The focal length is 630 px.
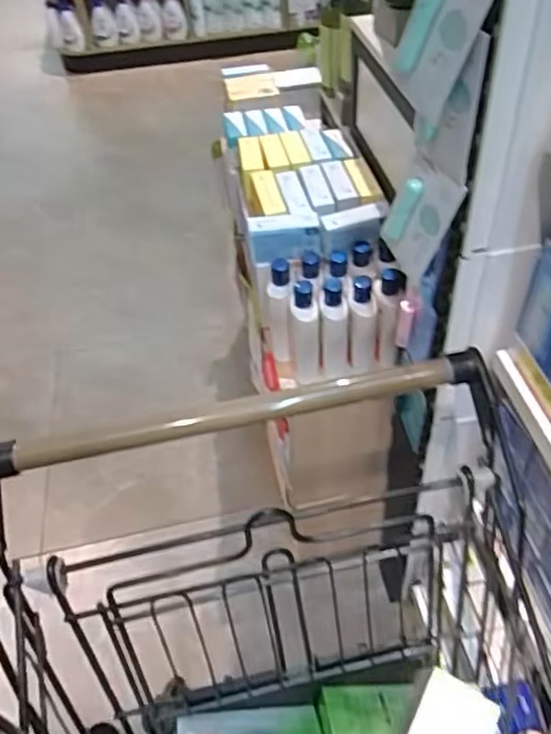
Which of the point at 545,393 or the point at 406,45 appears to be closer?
the point at 406,45

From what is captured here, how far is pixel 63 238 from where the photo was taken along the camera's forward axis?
2.279 m

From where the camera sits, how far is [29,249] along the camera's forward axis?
2.240 meters

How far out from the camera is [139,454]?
62.39 inches

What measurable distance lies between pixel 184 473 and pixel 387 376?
3.502 feet

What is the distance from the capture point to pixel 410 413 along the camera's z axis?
2.969 ft

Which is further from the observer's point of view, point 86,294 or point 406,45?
point 86,294

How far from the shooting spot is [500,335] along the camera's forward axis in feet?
2.411

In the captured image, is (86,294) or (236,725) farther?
(86,294)

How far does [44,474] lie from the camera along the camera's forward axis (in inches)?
61.33

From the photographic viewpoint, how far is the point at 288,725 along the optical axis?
2.133 ft

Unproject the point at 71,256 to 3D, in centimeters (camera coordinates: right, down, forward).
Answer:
(-71.6, -40.1, 222.4)

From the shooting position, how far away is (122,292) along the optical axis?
210.8 cm

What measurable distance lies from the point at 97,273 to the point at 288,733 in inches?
70.17

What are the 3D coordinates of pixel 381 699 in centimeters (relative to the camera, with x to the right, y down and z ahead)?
(10.7, 32.4, 66.5)

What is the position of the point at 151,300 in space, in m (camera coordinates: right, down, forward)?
(-0.401, -0.228, 2.059)

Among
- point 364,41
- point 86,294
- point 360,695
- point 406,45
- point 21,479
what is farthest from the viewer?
point 86,294

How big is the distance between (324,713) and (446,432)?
395mm

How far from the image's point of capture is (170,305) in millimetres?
2042

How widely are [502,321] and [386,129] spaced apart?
24.26 inches

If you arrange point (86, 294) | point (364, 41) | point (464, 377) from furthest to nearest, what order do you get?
point (86, 294)
point (364, 41)
point (464, 377)

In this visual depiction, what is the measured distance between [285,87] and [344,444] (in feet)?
2.364

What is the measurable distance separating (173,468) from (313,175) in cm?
88.5
